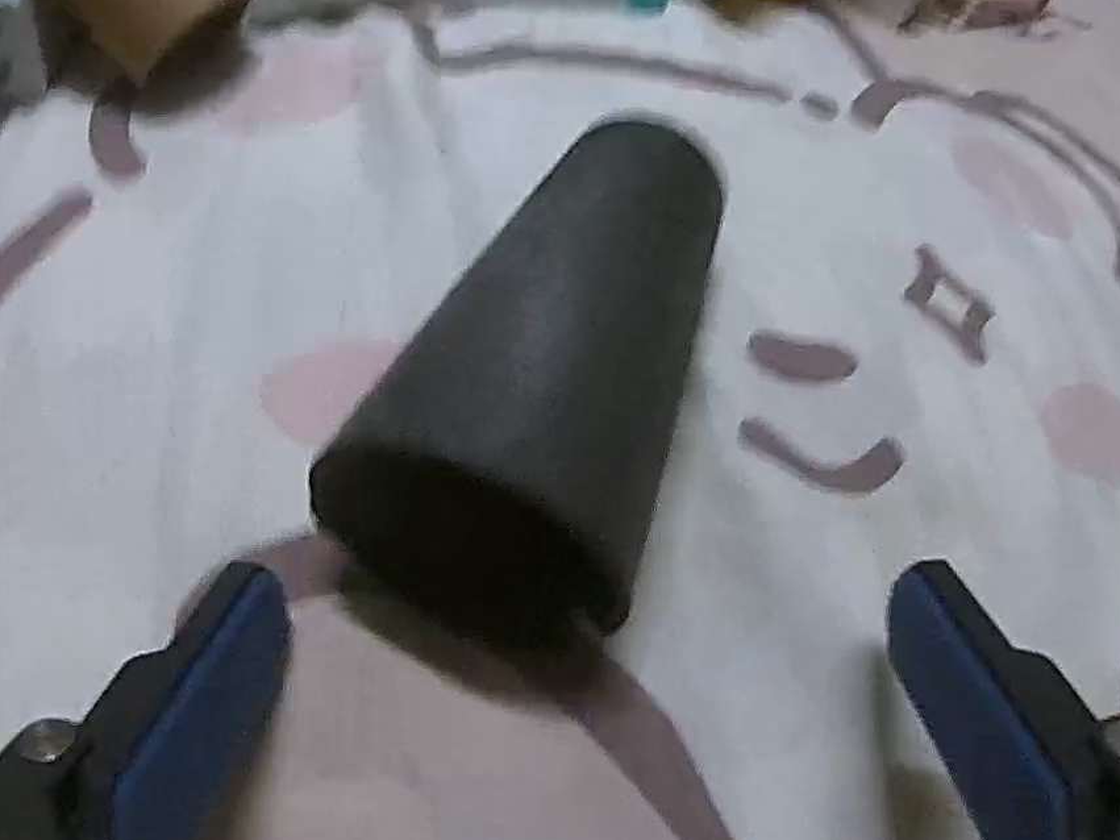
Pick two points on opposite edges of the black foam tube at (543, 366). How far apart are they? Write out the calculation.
Physical size ~ 4.0 cm
Edges: (449, 293), (665, 462)
Apparent size = sqrt((665 - 449)**2 + (462 - 293)**2) = 274 px
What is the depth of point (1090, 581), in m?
0.142
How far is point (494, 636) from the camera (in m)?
0.119
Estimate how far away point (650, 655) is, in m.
0.121
